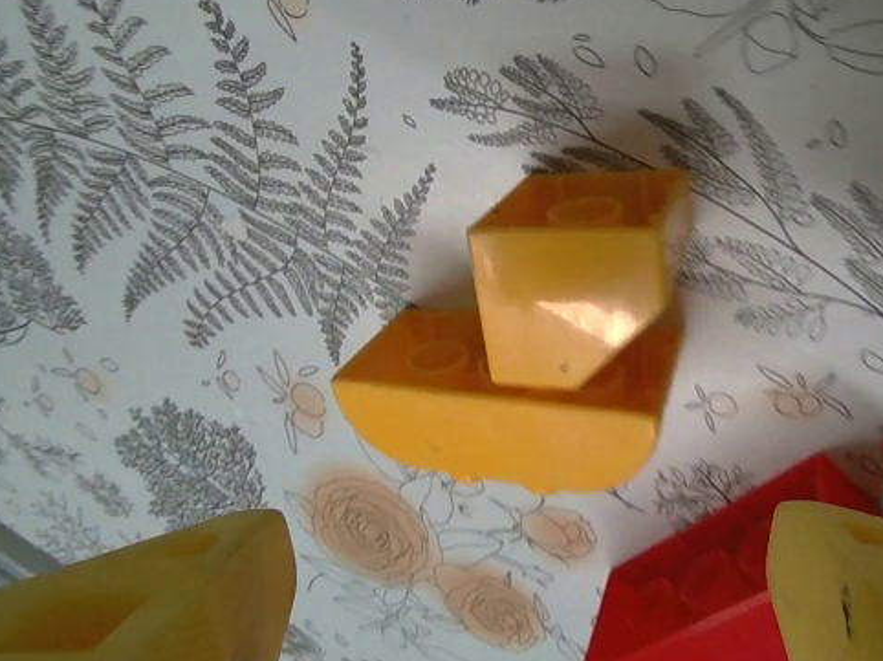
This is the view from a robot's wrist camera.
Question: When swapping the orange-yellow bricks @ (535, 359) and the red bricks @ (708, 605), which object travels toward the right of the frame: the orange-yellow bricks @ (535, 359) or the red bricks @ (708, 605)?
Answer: the orange-yellow bricks

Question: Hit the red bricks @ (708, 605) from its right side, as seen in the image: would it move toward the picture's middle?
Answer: yes

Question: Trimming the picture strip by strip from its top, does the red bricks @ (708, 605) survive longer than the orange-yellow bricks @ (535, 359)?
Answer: yes

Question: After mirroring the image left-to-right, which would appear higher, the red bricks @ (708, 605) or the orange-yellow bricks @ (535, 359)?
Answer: the orange-yellow bricks

